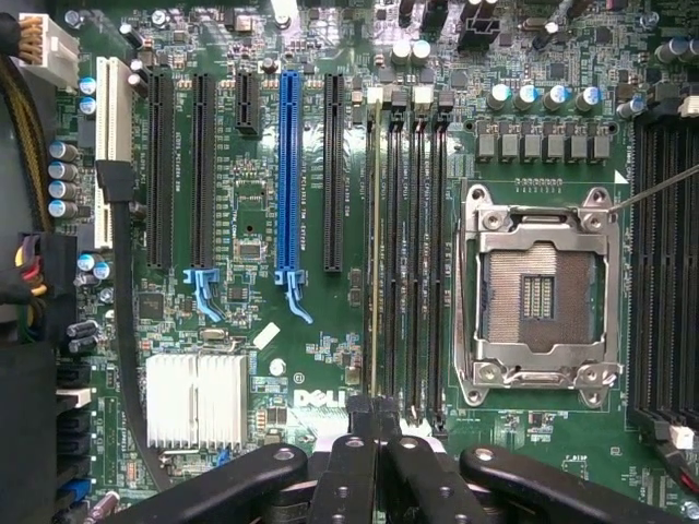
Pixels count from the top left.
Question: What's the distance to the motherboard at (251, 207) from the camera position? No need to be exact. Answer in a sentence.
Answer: The motherboard at (251, 207) appears at a camera distance of 8 inches.

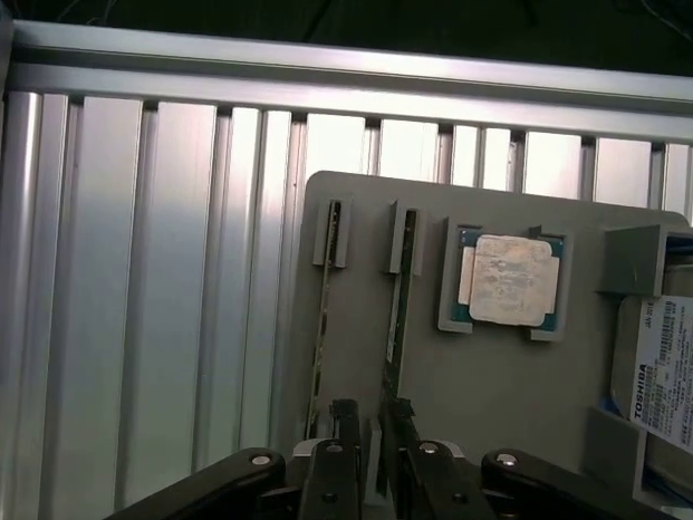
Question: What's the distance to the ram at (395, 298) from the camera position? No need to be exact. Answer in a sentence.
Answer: The ram at (395, 298) appears at a camera distance of 9 inches.

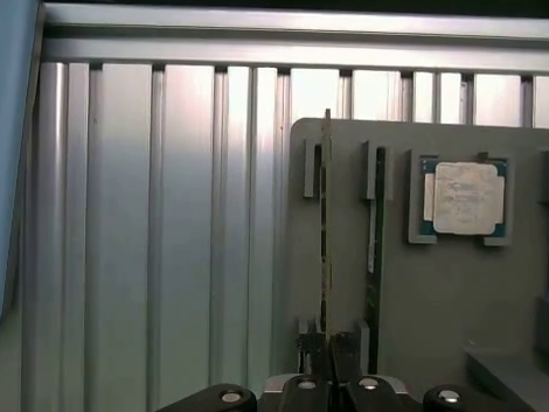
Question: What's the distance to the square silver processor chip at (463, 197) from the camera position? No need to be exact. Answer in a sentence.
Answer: The square silver processor chip at (463, 197) appears at a camera distance of 11 inches.

